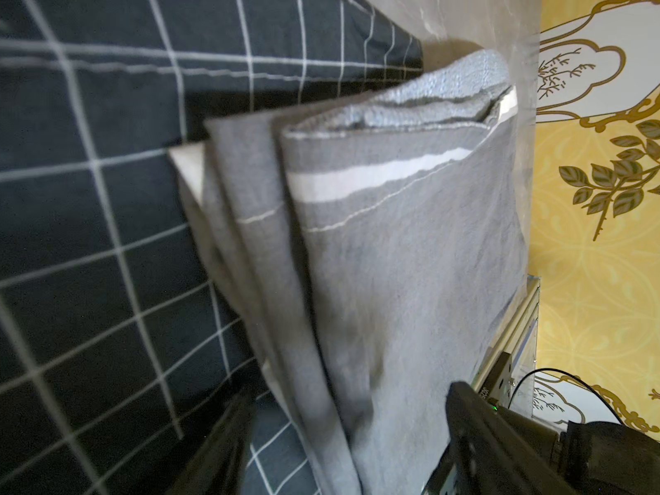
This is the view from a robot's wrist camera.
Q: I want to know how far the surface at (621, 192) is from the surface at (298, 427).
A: Roughly 539mm
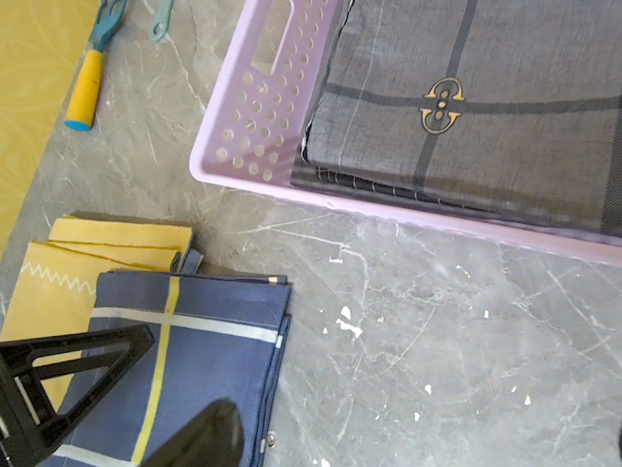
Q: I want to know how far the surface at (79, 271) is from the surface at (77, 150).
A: Roughly 175mm
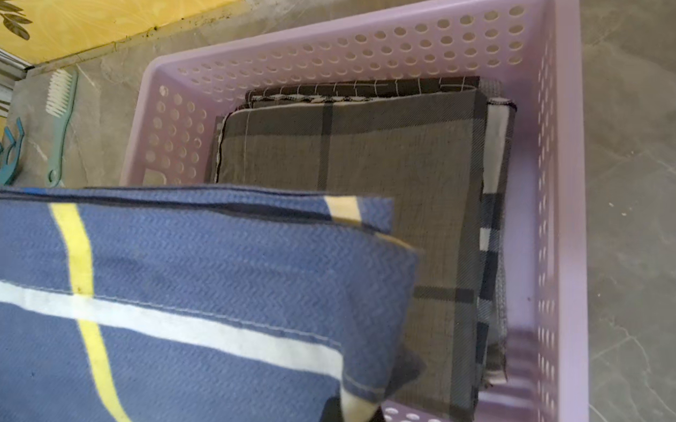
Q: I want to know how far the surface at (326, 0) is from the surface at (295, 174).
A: Roughly 206mm
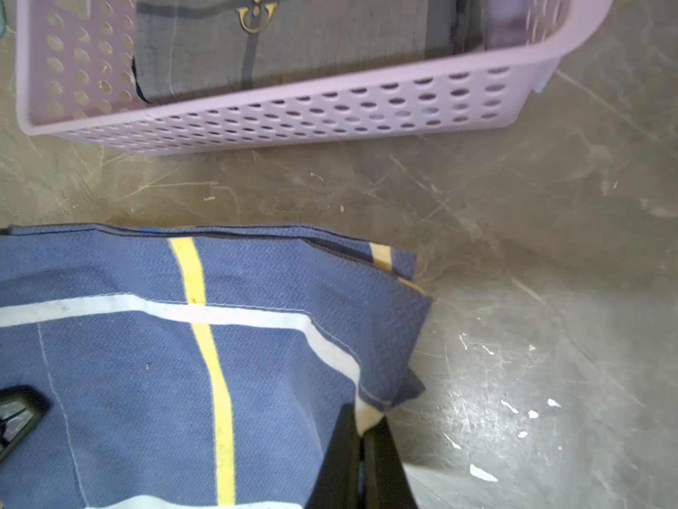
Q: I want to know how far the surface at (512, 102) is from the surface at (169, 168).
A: Roughly 283mm
